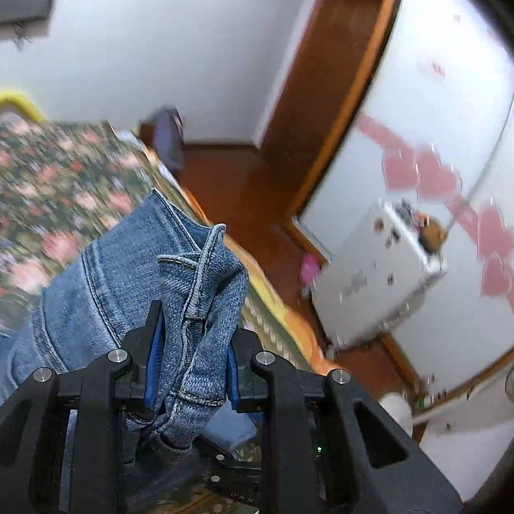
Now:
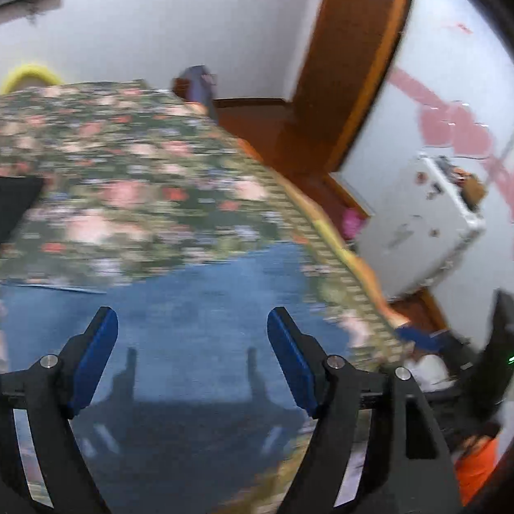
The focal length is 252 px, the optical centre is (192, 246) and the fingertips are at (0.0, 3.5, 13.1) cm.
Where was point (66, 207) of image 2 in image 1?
[12, 253]
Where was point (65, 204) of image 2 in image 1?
[11, 250]
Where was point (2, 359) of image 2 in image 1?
out of view
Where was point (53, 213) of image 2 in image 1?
[0, 258]
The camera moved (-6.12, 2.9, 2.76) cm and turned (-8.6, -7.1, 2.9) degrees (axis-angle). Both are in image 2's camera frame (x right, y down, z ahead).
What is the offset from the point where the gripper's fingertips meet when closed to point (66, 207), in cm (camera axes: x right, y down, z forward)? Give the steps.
In image 1: (12, 253)
Lens distortion: too large to triangulate
Estimated depth: about 30.2 cm
Right of the camera: about -16.6 cm
Down from the camera: about -5.2 cm
From the fingertips = (right, down, depth) - fingertips = (-16.6, -5.2, 30.2) - (0.0, 3.5, 13.1) = (-16.6, -8.7, 17.1) cm
Is that point where the fingertips would close? no
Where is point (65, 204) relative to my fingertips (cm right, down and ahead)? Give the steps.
In image 1: (11, 250)
Lens distortion: too large to triangulate
Estimated depth: about 30.4 cm
Right of the camera: about -17.0 cm
Down from the camera: about -5.6 cm
From the fingertips = (right, down, depth) - fingertips = (-17.0, -5.6, 30.4) - (0.0, 3.5, 13.1) = (-17.0, -9.1, 17.3) cm
Is that point where the fingertips would close? no
